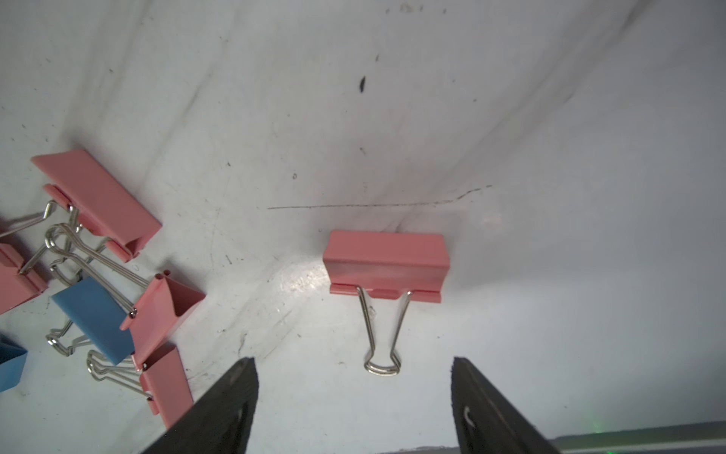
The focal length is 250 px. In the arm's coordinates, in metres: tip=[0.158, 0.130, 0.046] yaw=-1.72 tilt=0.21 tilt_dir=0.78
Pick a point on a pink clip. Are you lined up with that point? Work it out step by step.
Pink clip: at (167, 301)
Spot straight below the gripper: (366, 317)
Gap right in the image: about -0.096 m
Gap up in the image: about 0.006 m
Image right, in the arm's axes = (cos(yaw), sin(yaw)) = (cos(-1.72), sin(-1.72)) = (-0.149, -0.989)
Image up, in the arm's axes = (-sin(yaw), cos(yaw)) = (0.989, -0.149)
Move = gap right * image right + gap up * image up = -0.096 * (-0.149, -0.989) + 0.006 * (0.989, -0.149) = (0.020, 0.094) m
Target = tip + move = (0.158, 0.130) + (0.020, 0.094) = (0.178, 0.224) m
Length of the move = sqrt(0.020^2 + 0.094^2) = 0.096 m
Lined up (within 0.02 m)? 0.096 >= 0.02, so no
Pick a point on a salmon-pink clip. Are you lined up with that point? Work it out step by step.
Salmon-pink clip: at (112, 215)
Spot straight below the gripper: (366, 317)
Gap right in the image: about -0.115 m
Gap up in the image: about 0.045 m
Image right, in the arm's axes = (cos(yaw), sin(yaw)) = (cos(-1.72), sin(-1.72)) = (-0.149, -0.989)
Image up, in the arm's axes = (-sin(yaw), cos(yaw)) = (0.989, -0.149)
Move = gap right * image right + gap up * image up = -0.115 * (-0.149, -0.989) + 0.045 * (0.989, -0.149) = (0.062, 0.107) m
Target = tip + move = (0.158, 0.130) + (0.062, 0.107) = (0.220, 0.237) m
Length of the move = sqrt(0.062^2 + 0.107^2) = 0.124 m
Lined up (within 0.02 m)? 0.124 >= 0.02, so no
